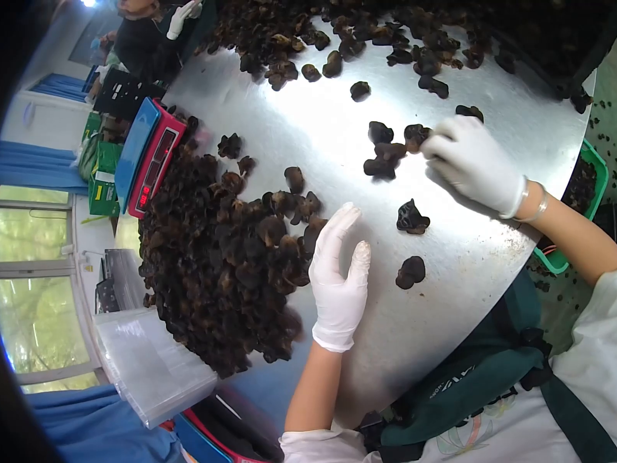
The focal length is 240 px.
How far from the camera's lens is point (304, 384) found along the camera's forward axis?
10.59 inches

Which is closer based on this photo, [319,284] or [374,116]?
[319,284]

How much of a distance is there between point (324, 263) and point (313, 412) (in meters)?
0.221

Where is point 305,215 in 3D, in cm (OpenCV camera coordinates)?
(-0.5, -2.2, 33.1)

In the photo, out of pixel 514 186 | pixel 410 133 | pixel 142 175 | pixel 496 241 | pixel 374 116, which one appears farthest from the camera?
pixel 142 175

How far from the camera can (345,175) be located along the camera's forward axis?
330mm

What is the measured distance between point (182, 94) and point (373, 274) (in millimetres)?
764

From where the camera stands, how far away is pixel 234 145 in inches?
16.73

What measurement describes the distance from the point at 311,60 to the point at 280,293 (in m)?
0.423

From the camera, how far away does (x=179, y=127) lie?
501 millimetres

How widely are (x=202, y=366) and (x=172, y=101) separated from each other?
0.795m

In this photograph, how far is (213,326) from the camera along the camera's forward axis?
41.0cm

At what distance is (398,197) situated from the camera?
294mm

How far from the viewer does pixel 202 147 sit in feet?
1.634

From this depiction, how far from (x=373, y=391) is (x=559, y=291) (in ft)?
3.827

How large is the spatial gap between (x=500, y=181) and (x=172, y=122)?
67.0 centimetres

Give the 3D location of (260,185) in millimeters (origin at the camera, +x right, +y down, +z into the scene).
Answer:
(-83, -79, 398)

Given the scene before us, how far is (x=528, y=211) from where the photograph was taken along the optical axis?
0.568ft

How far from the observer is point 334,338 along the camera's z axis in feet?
0.812

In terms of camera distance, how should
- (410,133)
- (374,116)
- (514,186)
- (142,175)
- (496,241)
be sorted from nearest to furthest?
(514,186)
(496,241)
(410,133)
(374,116)
(142,175)

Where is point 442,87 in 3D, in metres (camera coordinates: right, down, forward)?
(0.187, -0.217, 0.260)

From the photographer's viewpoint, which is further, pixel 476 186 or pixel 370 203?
pixel 370 203

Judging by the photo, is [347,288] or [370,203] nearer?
[347,288]
